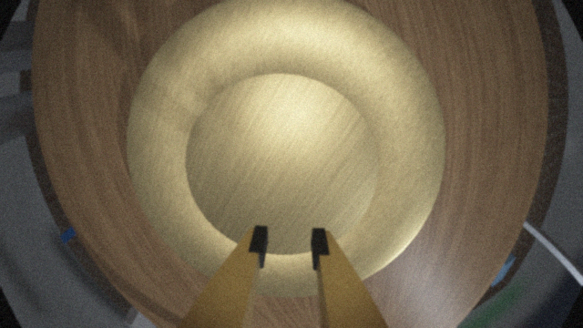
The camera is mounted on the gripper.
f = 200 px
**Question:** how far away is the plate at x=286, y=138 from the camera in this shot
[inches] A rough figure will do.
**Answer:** 5 inches.

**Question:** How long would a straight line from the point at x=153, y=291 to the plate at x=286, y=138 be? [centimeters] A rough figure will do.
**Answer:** 31 centimeters.

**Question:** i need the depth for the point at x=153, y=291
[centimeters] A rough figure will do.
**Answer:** 20 centimeters.

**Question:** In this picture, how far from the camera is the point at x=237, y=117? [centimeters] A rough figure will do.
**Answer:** 12 centimeters.

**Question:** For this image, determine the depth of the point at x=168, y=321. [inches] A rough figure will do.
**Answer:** 10 inches.

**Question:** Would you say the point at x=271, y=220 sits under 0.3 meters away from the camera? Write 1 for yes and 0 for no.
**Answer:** 1

